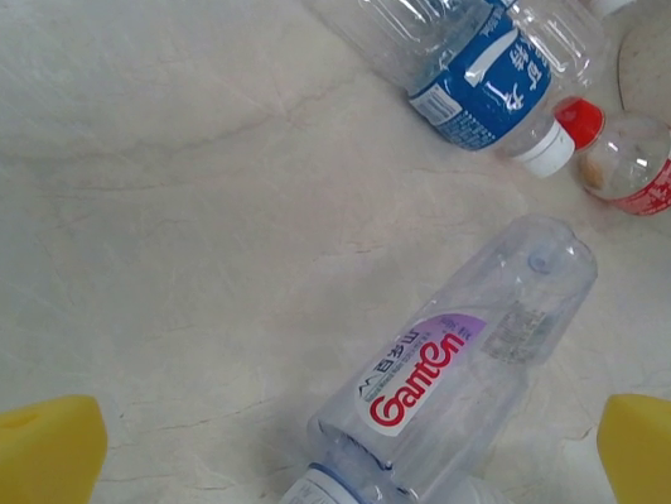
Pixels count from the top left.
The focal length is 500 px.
By how much, and which way, is the small red-labelled bottle near 636,162 off to the side of the gripper in mm?
Answer: 180 mm right
Tell me the distance from the camera to the small red-labelled bottle near 636,162. Answer in mm.
Answer: 306 mm
